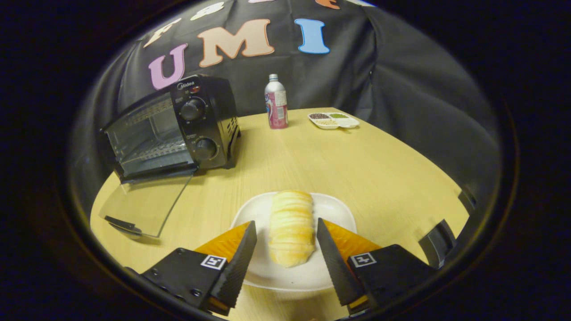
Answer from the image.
Input: Of the black toaster oven at (179, 126) and the white divided dish at (333, 120), which sits deeper in the scene?
A. the white divided dish B. the black toaster oven
Output: A
Input: Of the white plate at (339, 210) and the pale ridged bread roll at (291, 226), which sits deeper in the scene?
A. the pale ridged bread roll B. the white plate
Output: B
Input: Of the point at (177, 155) and the point at (212, 80), which sits deeper in the scene?
A. the point at (177, 155) B. the point at (212, 80)
Output: A
Input: Of the point at (218, 193) and the point at (336, 210), which sits deeper in the scene?
A. the point at (218, 193) B. the point at (336, 210)
Output: A
Input: Of the point at (348, 96) and the point at (343, 201), which sits deeper in the scene?
A. the point at (348, 96) B. the point at (343, 201)
Output: A
Input: For the log: distance between the point at (177, 155) and the point at (343, 201)?
A. 267.8 centimeters B. 134.8 centimeters C. 67.8 centimeters D. 34.1 centimeters
Output: D
Input: Is distance camera to the point at (413, 153) smaller than 54 centimeters?
A. Yes B. No
Output: A
Input: what is distance between the white divided dish at (333, 120) and the black toaster oven at (179, 126)
A. 20.0 centimeters B. 42.2 centimeters
Output: B
